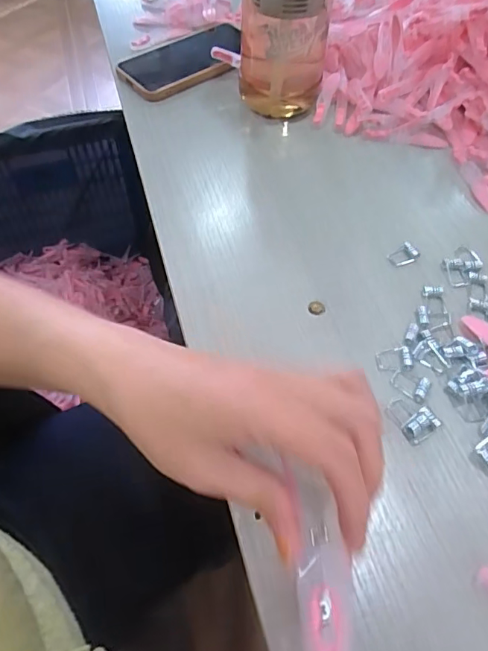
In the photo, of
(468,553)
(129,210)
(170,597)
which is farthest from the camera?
(129,210)

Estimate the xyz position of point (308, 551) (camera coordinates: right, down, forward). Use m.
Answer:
(0.026, 0.091, 0.214)

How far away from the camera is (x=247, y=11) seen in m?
0.415

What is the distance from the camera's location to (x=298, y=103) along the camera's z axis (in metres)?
0.442

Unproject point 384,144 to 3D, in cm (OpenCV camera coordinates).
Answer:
(13.0, -16.9, 43.0)

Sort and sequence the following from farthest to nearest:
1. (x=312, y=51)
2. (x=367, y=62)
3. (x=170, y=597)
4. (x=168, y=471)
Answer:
(x=170, y=597), (x=367, y=62), (x=312, y=51), (x=168, y=471)

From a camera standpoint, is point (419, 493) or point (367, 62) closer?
point (419, 493)

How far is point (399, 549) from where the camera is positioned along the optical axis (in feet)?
0.894

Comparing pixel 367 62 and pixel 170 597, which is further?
pixel 170 597

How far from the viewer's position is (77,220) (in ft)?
3.949

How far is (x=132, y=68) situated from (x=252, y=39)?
0.145 metres

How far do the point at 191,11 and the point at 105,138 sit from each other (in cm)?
50.5

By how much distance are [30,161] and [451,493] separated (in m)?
1.034

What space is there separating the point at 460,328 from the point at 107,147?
2.951ft

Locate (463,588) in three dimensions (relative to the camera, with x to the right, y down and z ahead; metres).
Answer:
(0.110, 0.129, 0.265)

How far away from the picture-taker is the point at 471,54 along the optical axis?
42.7 centimetres

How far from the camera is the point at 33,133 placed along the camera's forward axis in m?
0.956

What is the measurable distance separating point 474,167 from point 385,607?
0.342 metres

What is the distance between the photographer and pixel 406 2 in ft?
1.624

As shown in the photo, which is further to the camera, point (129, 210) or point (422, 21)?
point (129, 210)

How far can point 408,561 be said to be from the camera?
270 mm

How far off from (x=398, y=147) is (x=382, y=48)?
11.0cm

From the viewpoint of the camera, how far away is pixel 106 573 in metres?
0.495
